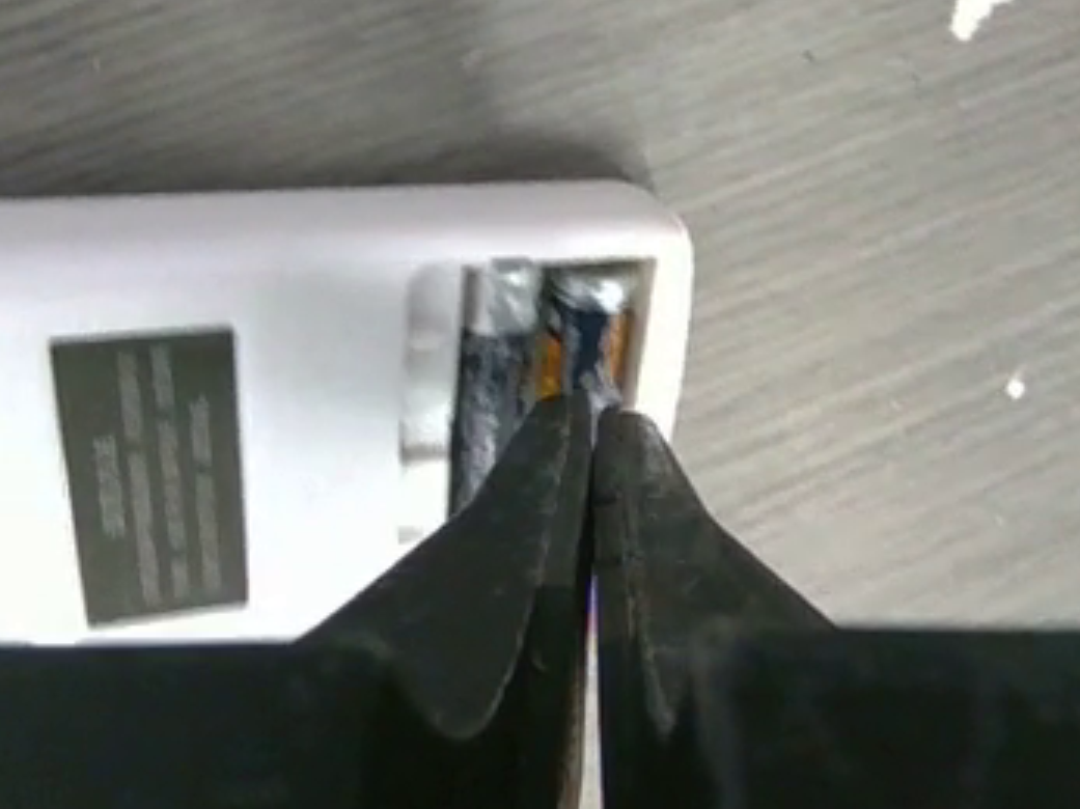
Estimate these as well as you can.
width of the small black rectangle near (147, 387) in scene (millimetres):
17
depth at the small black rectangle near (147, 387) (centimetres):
13.2
